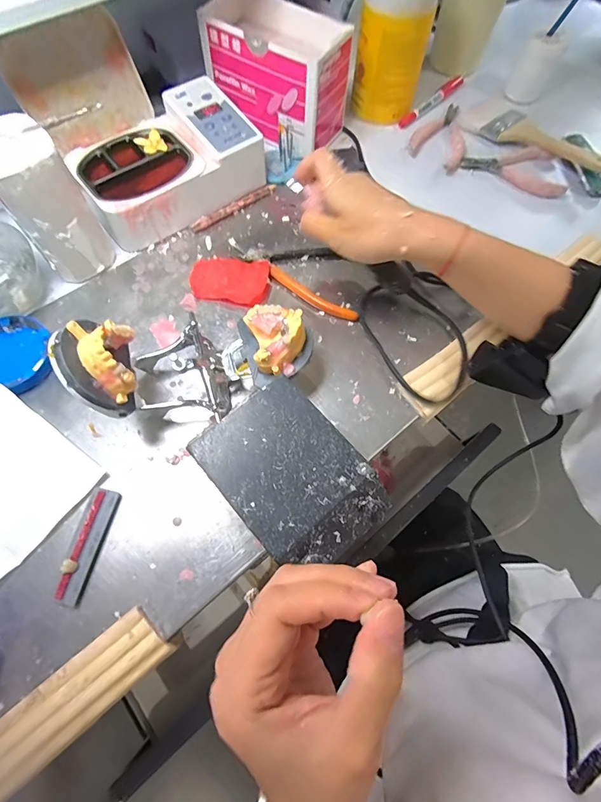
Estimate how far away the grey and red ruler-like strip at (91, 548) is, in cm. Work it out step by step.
Edges: (108, 489), (62, 604)
Physical size ≈ 9.5 cm
Size in the image = √((108 − 62)² + (604 − 489)²) = 124 px
Focal length ≈ 380 px
Depth = focal length × physical size / size in the image = 380 × 9.5 / 124 = 29.1 cm
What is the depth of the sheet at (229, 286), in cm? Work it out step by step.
Edges: (188, 280), (269, 285)
Physical size ≈ 8.5 cm
Size in the image = √((269 − 188)² + (285 − 280)²) = 81 px
Depth = focal length × physical size / size in the image = 380 × 8.5 / 81 = 39.9 cm
